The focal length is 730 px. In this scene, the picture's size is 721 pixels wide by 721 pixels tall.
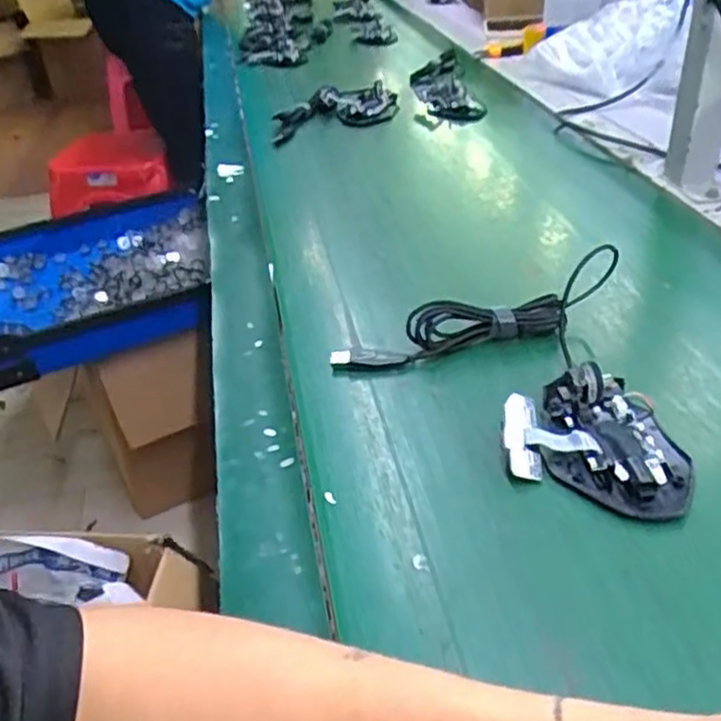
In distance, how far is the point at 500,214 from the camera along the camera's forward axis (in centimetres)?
69.9

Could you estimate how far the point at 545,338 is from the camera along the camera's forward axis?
517 mm

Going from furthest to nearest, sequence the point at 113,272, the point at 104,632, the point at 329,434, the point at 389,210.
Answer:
1. the point at 113,272
2. the point at 389,210
3. the point at 329,434
4. the point at 104,632

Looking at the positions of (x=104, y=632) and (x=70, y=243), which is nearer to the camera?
(x=104, y=632)

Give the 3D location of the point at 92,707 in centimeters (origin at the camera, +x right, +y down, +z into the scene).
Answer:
(-9.5, 12.2, 25.6)

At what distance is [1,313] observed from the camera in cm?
127.3

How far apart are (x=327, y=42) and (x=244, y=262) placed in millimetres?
855

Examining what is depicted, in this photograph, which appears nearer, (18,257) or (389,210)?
(389,210)

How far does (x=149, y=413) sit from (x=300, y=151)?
1.842 ft

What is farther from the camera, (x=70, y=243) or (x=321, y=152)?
(x=70, y=243)

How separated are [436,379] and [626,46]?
0.72 metres

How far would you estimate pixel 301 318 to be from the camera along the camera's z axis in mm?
564

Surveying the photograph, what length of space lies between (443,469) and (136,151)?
1285 mm

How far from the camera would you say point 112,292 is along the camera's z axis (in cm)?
125.0

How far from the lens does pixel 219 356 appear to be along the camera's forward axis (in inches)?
20.72

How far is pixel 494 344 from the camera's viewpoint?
511 mm

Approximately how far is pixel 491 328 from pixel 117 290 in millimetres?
893

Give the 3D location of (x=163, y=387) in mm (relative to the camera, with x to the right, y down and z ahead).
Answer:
(-325, 44, 1197)

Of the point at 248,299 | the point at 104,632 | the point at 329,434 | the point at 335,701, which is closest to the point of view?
the point at 335,701

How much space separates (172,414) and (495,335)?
0.82m

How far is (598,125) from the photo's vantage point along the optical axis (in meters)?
0.91

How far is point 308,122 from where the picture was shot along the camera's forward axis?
944 mm

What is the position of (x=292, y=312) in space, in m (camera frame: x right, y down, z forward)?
(-0.053, -0.038, 0.571)
